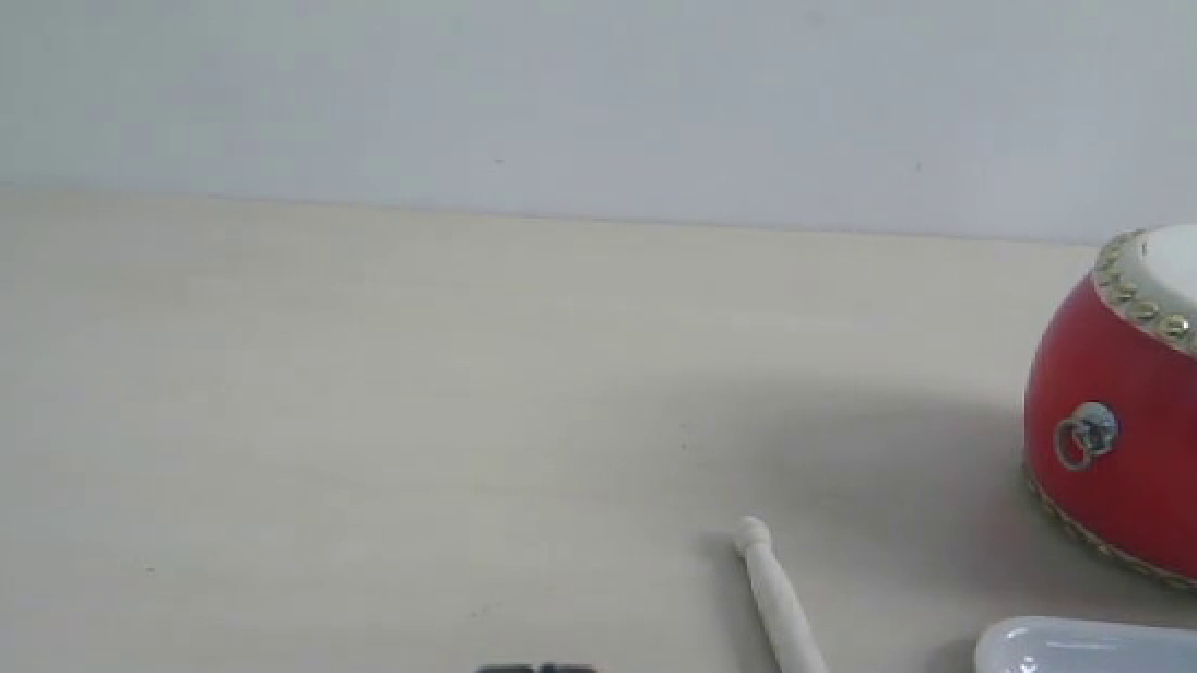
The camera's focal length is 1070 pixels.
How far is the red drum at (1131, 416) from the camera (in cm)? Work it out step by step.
Actual span ≈ 13.1 cm
Edge pixels: (1131, 232), (1131, 562)
Apparent span = 562 - 232 = 330 px
Distance from the camera = focal length * actual span / apparent span = 1070 * 13.1 / 330 = 42.5 cm
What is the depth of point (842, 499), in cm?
45.8
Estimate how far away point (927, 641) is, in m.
0.388
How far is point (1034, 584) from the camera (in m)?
0.419
